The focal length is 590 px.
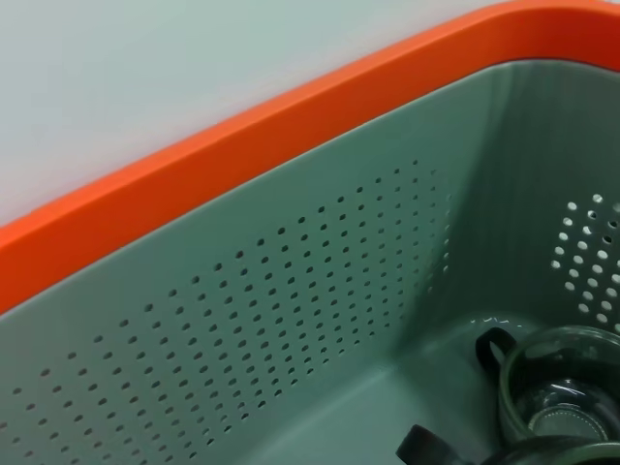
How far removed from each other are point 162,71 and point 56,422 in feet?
0.443

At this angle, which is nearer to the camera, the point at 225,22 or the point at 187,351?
the point at 225,22

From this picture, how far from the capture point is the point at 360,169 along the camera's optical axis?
24.6 cm

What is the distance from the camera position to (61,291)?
0.193 meters

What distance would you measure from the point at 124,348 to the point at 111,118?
0.282 feet

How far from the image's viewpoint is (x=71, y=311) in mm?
199

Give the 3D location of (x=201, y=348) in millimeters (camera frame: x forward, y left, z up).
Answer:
(249, 43, -47)

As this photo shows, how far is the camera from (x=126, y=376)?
23.1cm

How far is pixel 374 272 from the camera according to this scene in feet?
0.957

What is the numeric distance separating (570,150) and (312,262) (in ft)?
0.419

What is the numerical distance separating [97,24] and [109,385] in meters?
0.132

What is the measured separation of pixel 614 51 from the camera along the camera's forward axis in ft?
0.770

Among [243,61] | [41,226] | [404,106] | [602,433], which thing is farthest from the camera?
[602,433]

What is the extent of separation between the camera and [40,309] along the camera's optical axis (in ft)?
0.629

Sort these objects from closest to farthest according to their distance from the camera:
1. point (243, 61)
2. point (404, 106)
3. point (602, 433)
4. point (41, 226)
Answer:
point (41, 226)
point (243, 61)
point (404, 106)
point (602, 433)

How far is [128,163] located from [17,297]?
55mm

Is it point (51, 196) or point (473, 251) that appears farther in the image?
point (473, 251)

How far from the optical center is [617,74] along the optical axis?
0.239 metres

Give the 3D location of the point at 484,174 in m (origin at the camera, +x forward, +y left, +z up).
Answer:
(0.291, -0.089, 0.030)

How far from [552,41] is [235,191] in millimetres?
146

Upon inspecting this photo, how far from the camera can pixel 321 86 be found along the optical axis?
21.8cm

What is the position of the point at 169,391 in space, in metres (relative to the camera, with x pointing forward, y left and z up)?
(0.251, 0.057, -0.066)

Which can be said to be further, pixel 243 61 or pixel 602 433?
pixel 602 433
